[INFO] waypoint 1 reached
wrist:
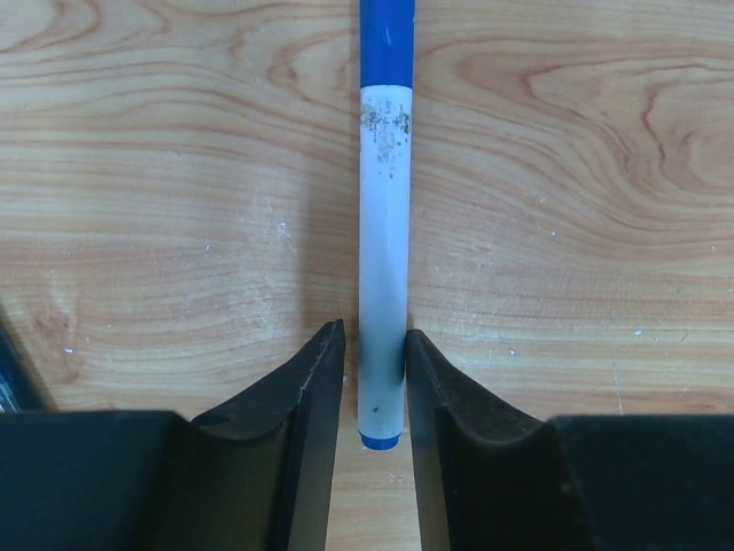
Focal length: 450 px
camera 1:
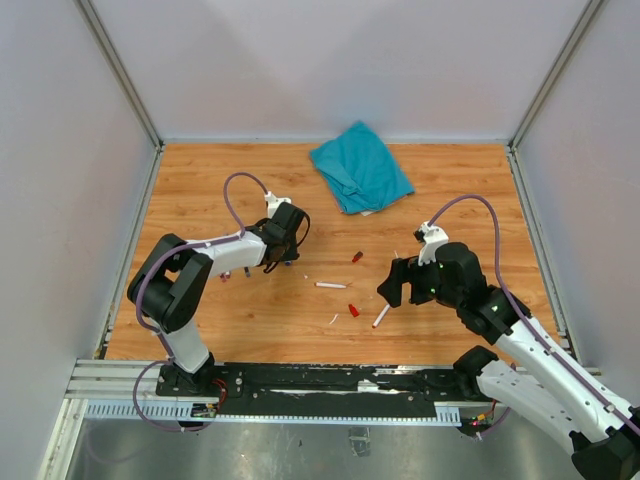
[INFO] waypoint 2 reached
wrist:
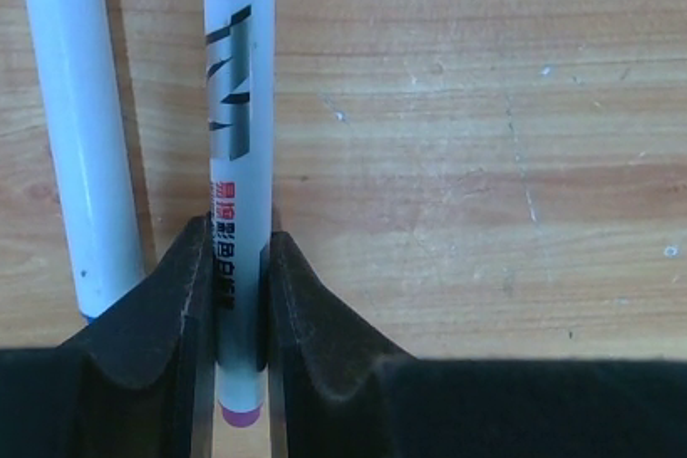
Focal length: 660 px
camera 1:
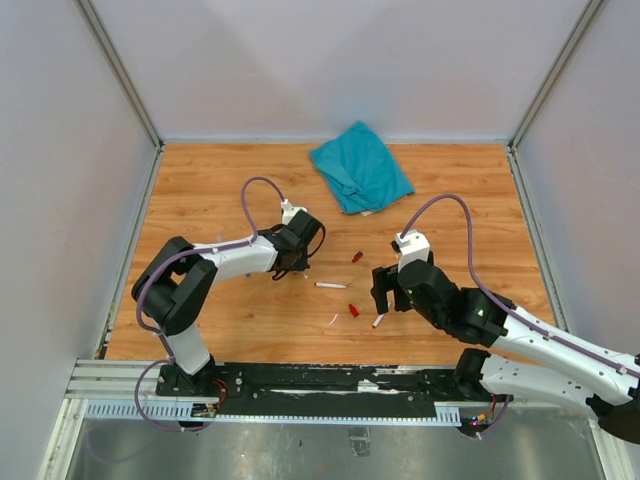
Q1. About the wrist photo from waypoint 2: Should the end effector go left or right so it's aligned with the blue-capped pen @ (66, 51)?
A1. Left

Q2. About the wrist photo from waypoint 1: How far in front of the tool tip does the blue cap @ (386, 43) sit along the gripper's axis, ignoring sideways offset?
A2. 1.7 inches

